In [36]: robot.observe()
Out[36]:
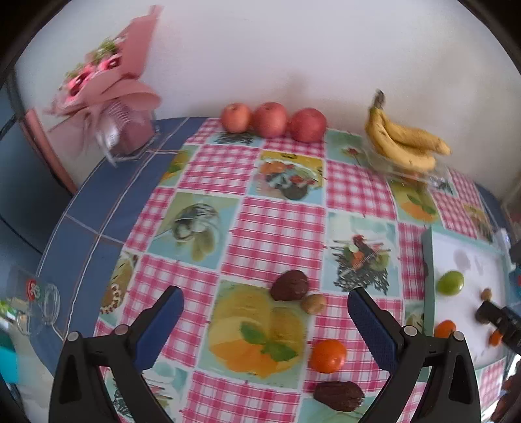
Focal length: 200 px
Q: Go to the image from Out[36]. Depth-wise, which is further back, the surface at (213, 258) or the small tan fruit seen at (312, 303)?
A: the surface at (213, 258)
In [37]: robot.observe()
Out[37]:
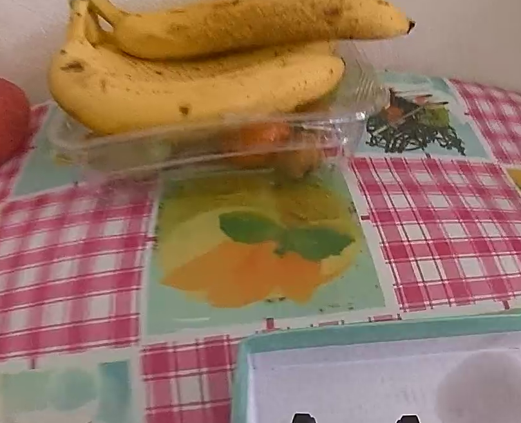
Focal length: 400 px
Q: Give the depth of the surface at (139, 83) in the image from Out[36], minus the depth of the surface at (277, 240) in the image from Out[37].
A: 3.1 centimetres
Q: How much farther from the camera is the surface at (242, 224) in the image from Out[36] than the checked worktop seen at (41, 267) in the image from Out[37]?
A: 7.2 centimetres
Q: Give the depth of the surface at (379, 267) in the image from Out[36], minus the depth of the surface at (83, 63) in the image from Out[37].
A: 4.5 centimetres
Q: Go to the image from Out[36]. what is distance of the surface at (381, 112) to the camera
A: 26.4 centimetres
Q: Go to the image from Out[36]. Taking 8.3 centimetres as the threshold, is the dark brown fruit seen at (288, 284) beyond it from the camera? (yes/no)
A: yes
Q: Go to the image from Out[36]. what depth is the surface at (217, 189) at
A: 30.6 centimetres
